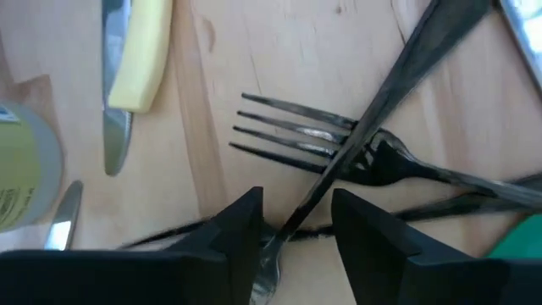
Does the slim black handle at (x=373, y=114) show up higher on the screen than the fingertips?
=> yes
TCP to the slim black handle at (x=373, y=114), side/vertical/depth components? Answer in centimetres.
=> 3.0 centimeters right, then 3.3 centimeters up, then 1.3 centimeters forward
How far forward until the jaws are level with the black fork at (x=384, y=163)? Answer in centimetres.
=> 0.6 centimeters
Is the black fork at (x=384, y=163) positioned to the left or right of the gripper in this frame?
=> right
